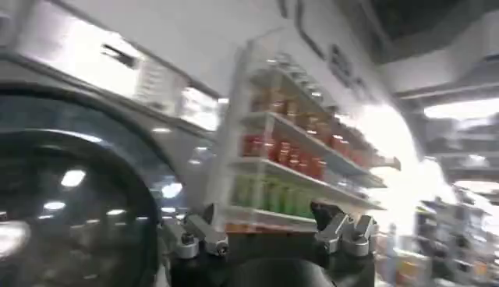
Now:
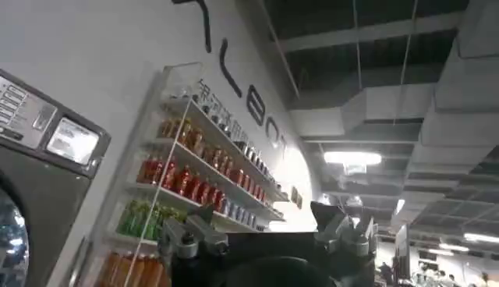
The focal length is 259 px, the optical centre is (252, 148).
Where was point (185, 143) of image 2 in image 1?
[279, 113]
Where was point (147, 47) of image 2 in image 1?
[229, 24]
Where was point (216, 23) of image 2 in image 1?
out of view
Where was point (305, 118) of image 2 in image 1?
[399, 71]
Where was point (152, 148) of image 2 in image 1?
[248, 123]
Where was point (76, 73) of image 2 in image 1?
[175, 62]
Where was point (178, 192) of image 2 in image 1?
[279, 163]
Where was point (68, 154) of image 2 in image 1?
[197, 121]
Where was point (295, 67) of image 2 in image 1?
[381, 14]
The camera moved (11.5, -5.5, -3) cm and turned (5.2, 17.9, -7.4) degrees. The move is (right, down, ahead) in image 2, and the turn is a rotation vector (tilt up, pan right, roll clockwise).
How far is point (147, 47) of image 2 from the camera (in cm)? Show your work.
Same point in image 1: (229, 24)
Lens distortion: small
Without the rotation = (229, 24) rotated by (-5.2, -17.9, 7.4) degrees = (161, 37)
Disparity in x = 161 - 147 = 14 px
Pixels from centre = 161 - 252 = -91 px
Depth = (focal length × move right - pixels from centre × move ahead) / disparity = (259 × 11.5 - (-91) × (-3)) / 14 = (2978.5 - 273) / 14 = 2705.5 / 14 = 193.2 cm
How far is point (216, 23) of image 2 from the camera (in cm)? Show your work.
Same point in image 1: out of view, so can't triangulate
Depth by eye ≈ 275.8 cm
